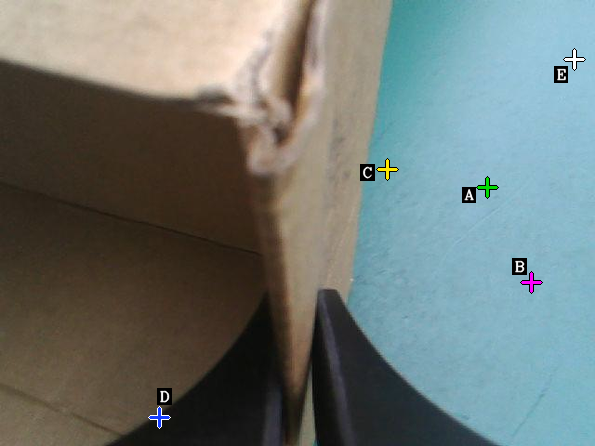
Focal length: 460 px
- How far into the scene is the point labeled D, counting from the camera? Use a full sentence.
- The point labeled D has a depth from the camera of 6.6 cm.
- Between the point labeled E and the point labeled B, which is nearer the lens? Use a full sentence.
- Between the point labeled B and the point labeled E, the one more in the foreground is the point labeled B.
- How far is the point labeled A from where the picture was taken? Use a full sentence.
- The camera is separated from the point labeled A by 27.4 cm.
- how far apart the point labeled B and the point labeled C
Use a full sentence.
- The point labeled B and the point labeled C are 10.0 cm apart.
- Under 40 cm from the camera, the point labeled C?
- yes
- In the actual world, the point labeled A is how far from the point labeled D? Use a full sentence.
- The distance from the point labeled A to the point labeled D is 25.0 cm.
